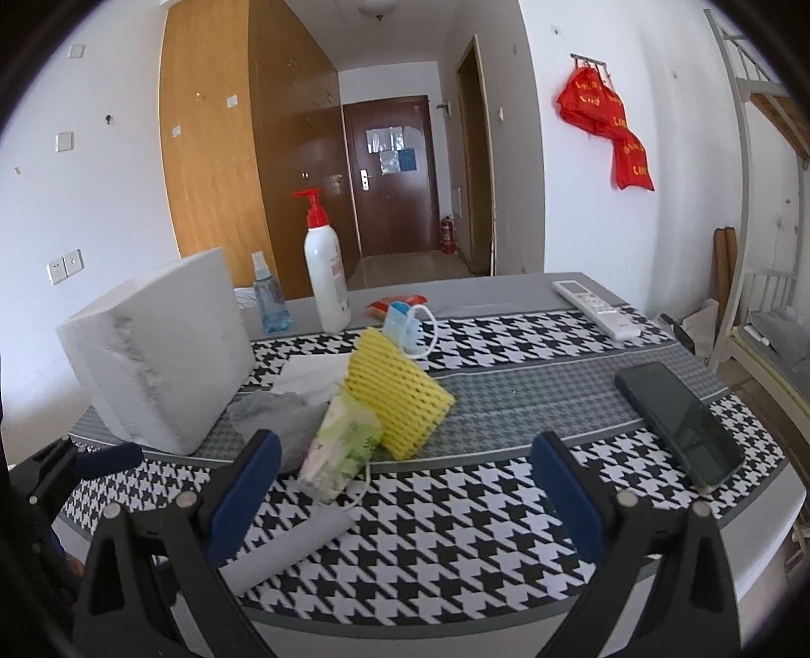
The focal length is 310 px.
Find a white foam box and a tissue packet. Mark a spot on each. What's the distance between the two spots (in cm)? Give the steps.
White foam box: at (157, 350), depth ≈ 20.3 cm
Tissue packet: at (339, 451), depth ≈ 20.2 cm
Difference across the image ≈ 18.1 cm
Depth difference = 20.3 − 20.2 = 0.1 cm
Straight-line distance = √(difference across the image² + depth difference²) = √(18.1² + 0.1²) = 18.1 cm
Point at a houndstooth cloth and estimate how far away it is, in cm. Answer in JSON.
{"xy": [456, 532], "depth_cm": 17.0}
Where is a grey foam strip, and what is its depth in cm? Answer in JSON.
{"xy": [289, 549], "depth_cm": 15.5}
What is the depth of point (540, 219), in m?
1.239
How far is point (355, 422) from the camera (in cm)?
21.3
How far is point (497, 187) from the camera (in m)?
1.746
